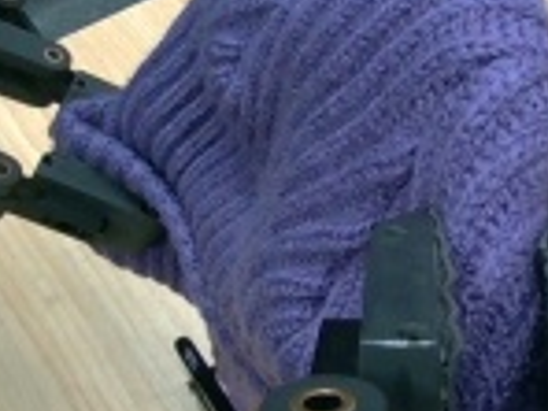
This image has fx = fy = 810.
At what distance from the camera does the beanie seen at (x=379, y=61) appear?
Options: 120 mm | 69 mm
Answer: 120 mm
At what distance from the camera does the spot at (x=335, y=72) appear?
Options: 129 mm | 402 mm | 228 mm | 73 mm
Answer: 129 mm
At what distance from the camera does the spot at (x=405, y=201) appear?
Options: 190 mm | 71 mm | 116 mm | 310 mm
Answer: 116 mm
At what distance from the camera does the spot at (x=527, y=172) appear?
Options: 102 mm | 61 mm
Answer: 102 mm
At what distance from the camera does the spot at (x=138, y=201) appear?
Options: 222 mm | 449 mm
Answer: 222 mm
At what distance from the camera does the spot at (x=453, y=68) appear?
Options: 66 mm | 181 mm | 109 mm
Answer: 109 mm
